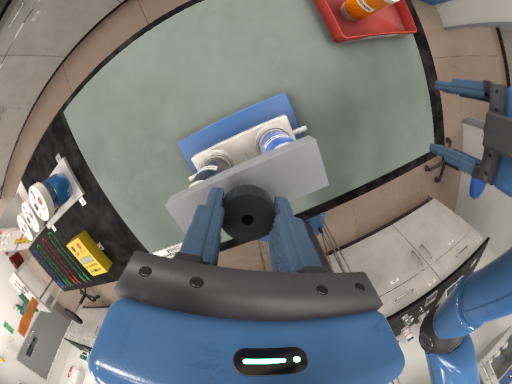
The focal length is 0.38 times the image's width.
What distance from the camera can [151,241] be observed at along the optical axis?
1.339 feet

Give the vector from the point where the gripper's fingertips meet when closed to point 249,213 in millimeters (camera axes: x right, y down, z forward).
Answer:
(2, 3, -19)

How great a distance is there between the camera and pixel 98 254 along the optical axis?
1.354ft

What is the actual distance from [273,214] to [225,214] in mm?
34

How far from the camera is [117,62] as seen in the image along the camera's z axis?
0.775 feet

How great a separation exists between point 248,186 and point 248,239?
4.0 centimetres

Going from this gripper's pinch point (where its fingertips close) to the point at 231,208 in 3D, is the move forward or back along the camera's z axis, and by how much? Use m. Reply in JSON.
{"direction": "back", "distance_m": 0.021}

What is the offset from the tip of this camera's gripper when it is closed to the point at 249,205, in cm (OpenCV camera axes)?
(0.3, -0.3, -2.1)

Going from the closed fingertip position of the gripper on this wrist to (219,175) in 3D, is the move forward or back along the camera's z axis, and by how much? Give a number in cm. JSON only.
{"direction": "forward", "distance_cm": 2.2}

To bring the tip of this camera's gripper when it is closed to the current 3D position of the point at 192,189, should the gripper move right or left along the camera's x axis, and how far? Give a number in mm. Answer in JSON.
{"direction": "left", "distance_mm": 52}

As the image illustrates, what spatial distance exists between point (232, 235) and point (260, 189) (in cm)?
4.0

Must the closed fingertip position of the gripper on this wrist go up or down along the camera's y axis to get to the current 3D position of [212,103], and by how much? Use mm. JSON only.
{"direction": "up", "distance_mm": 158}

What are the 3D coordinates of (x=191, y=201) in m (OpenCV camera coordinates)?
(-0.059, 0.009, 0.171)

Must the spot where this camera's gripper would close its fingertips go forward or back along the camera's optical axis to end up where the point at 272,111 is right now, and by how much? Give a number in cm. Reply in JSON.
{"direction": "forward", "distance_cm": 13.7}

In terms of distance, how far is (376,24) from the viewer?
221mm

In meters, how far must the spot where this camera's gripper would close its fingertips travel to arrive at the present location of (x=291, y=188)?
0.04

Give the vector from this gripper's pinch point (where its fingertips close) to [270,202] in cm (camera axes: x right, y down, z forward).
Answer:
(1.7, -0.5, -1.9)

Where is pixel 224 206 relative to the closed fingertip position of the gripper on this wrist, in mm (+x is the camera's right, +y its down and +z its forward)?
(-15, -2, -22)

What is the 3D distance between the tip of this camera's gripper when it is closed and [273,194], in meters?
0.03

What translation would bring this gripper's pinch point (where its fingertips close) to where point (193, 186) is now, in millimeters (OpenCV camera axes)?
(-54, -18, 28)
